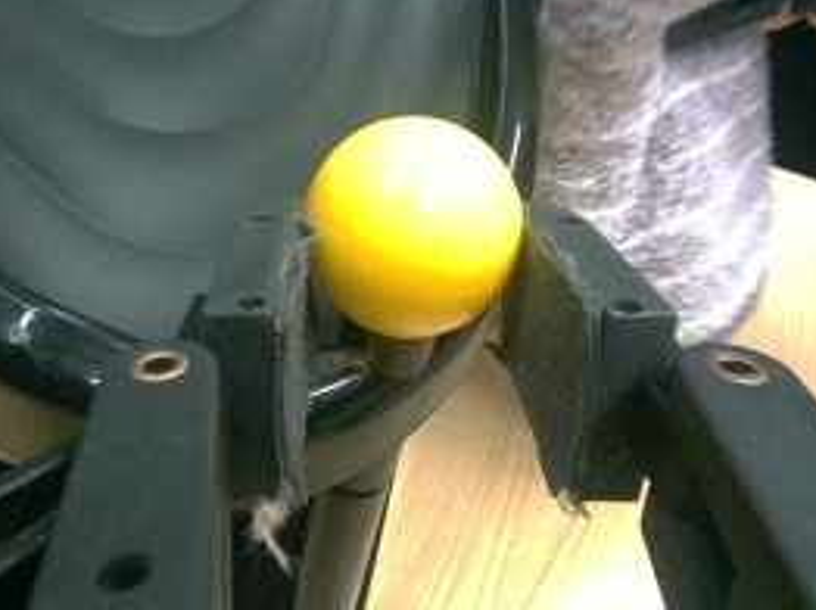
Question: Of the fluffy cloth and the yellow ball, which lies nearer to the camera?
Answer: the yellow ball

Question: What width must the gripper clear to close on the yellow ball?
Answer: 0.027 m

